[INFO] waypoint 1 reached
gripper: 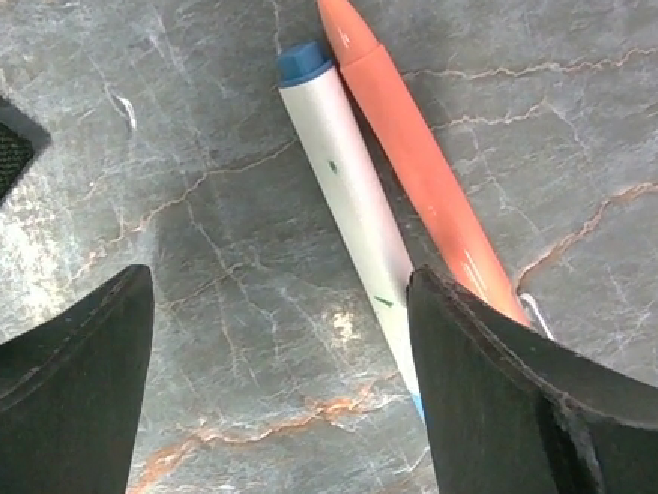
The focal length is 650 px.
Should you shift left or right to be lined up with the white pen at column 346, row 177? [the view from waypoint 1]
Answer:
It's right for the white pen at column 346, row 177.
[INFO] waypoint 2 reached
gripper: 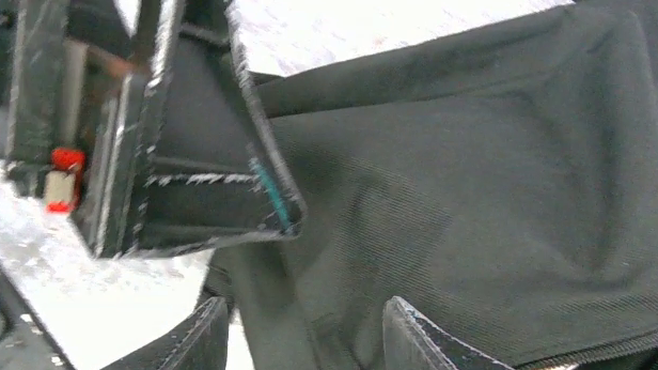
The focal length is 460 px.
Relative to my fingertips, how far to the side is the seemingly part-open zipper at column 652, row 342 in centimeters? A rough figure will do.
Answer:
13 cm right, approximately.
